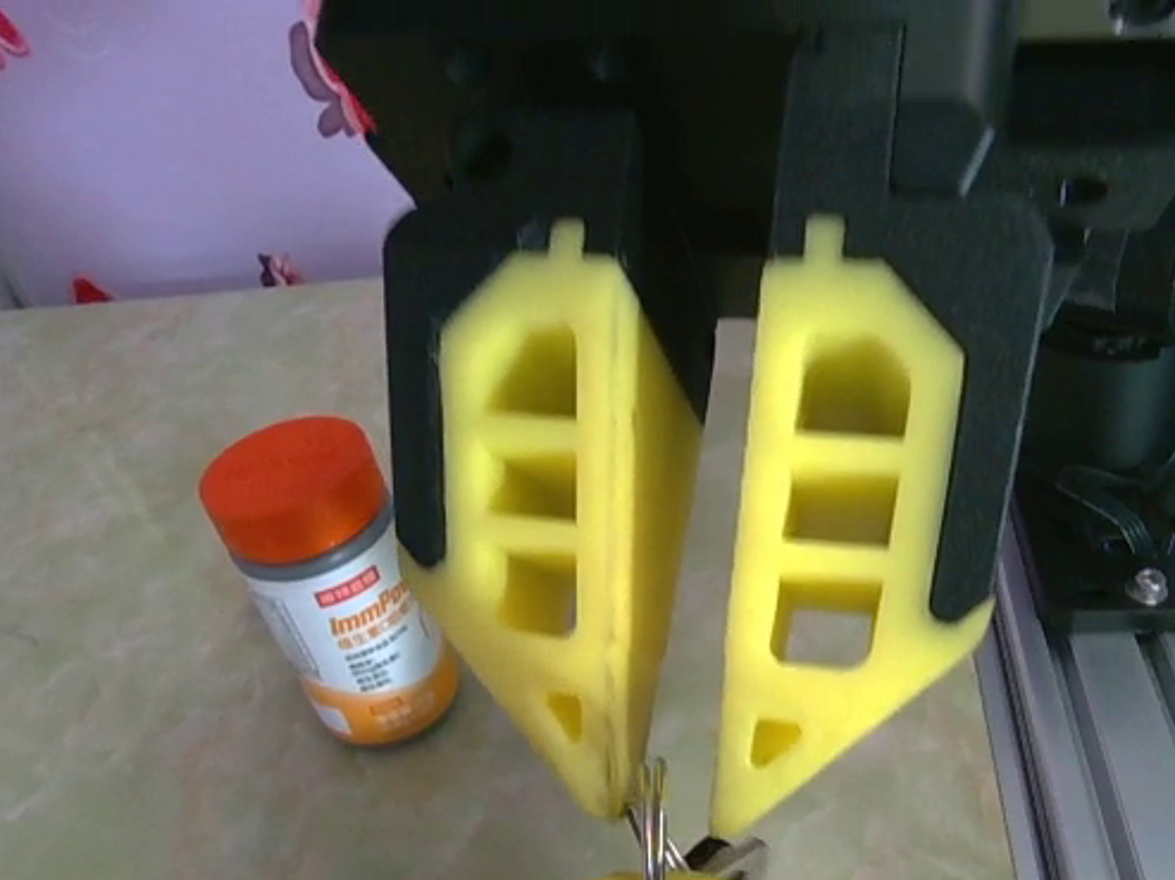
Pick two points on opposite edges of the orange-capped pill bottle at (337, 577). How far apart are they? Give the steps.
Physical size ≈ 11.3 cm
Endpoints: (264, 430), (415, 733)
Size in the image = √((415 − 264)² + (733 − 430)²) = 339 px
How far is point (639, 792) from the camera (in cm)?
11.3
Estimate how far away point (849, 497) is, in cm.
9.6
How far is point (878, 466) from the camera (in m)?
0.091
